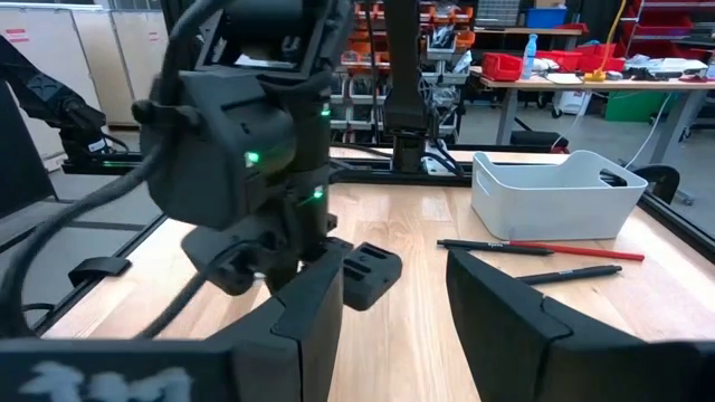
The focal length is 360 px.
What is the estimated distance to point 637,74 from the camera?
2.208 m

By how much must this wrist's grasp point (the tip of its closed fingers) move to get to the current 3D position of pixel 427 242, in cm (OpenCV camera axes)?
(7.9, 3.4, 36.9)

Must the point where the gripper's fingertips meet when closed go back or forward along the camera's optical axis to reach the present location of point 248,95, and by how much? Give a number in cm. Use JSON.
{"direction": "forward", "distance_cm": 7.3}

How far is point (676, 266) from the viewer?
1.423 ft

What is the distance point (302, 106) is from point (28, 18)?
11.591 feet

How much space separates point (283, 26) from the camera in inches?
7.85

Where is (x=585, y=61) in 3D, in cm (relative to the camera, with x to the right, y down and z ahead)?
(139.0, -86.7, 219.3)

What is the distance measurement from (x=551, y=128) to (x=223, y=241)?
402.8cm

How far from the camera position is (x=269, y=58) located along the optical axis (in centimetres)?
21.0

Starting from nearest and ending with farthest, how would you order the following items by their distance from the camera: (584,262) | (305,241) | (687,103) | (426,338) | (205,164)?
1. (205,164)
2. (305,241)
3. (426,338)
4. (584,262)
5. (687,103)

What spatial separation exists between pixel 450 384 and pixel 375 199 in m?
0.337

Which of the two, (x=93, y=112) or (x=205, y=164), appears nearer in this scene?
(x=205, y=164)

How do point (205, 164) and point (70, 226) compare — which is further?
point (70, 226)

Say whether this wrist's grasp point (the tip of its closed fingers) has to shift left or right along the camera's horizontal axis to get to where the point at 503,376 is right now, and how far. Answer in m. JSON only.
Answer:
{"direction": "right", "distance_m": 0.018}

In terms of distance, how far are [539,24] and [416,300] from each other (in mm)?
4091

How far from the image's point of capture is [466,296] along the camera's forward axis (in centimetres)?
8.8

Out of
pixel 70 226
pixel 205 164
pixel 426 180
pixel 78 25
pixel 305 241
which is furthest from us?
pixel 78 25

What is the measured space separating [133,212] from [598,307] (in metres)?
2.528

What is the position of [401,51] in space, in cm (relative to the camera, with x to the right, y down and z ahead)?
(5.7, -20.5, 48.8)

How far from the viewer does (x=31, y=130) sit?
248.2 centimetres

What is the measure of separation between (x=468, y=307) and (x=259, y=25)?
0.189 metres

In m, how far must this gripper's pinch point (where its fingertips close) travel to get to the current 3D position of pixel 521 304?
0.045

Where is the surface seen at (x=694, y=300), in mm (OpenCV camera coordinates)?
(357, 104, 381)

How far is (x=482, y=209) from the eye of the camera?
1.713 feet

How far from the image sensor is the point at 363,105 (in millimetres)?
2209

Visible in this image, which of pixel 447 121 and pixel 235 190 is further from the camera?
pixel 447 121

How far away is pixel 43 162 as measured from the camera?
2.563m
